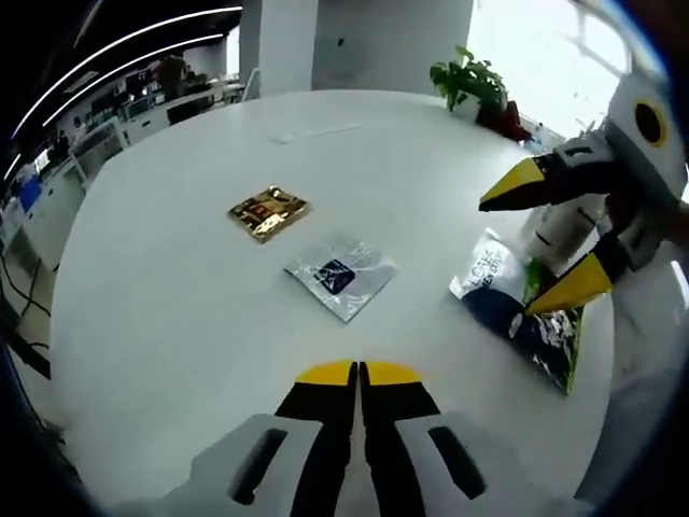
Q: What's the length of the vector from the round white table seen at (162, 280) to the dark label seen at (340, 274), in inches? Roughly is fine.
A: My estimate is 6 in.
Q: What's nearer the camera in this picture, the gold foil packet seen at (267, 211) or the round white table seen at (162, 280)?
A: Pretty sure it's the round white table.
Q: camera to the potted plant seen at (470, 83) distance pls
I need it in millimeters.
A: Looks like 612 mm.
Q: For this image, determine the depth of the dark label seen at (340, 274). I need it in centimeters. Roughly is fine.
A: The depth is 17 cm.
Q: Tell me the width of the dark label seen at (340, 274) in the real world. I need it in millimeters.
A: 24 mm, roughly.
